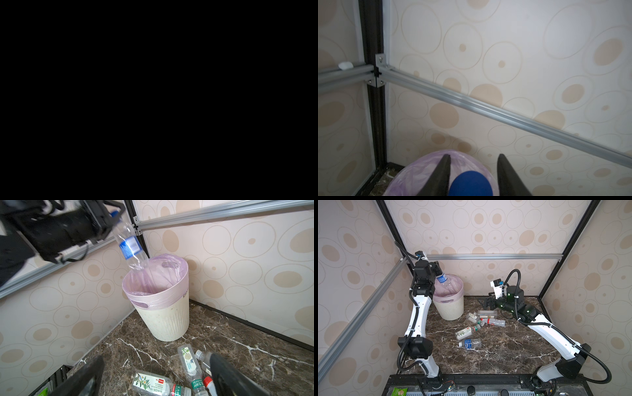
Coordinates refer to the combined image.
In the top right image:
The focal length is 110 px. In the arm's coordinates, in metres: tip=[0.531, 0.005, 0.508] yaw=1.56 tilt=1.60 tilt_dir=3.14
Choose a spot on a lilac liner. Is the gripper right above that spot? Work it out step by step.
Lilac liner: at (419, 168)
Going straight down, the gripper lands at: (464, 176)
Error right in the image ≈ -0.061 m
Error up in the image ≈ 0.117 m
Image right, in the arm's axes = (cos(yaw), sin(yaw)) = (cos(1.56), sin(1.56)) = (0.011, 1.000)
Image up, in the arm's axes = (-sin(yaw), cos(yaw)) = (-1.000, 0.011)
Move = error right × image right + error up × image up = -0.061 × (0.011, 1.000) + 0.117 × (-1.000, 0.011) = (-0.118, -0.060) m
New position = tip + move = (0.531, 0.005) + (-0.118, -0.060) = (0.413, -0.055) m
Distance to move = √((-0.118)² + (-0.060)²) = 0.132 m
Lined up (within 0.02 m)? 0.132 ≥ 0.02, so no
